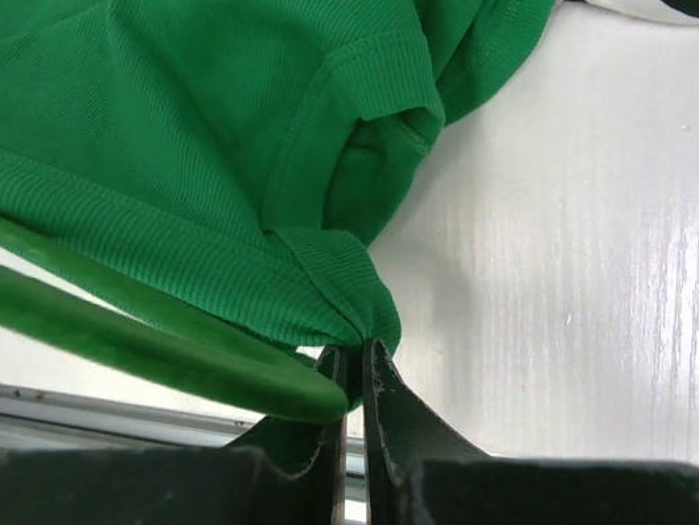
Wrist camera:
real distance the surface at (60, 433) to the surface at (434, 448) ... 0.30 m
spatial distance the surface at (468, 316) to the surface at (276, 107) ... 0.11 m
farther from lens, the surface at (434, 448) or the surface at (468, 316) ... the surface at (468, 316)
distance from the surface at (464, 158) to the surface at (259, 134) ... 0.08 m
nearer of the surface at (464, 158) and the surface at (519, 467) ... the surface at (519, 467)
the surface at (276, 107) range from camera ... 0.20 m
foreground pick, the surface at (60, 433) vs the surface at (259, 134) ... the surface at (259, 134)
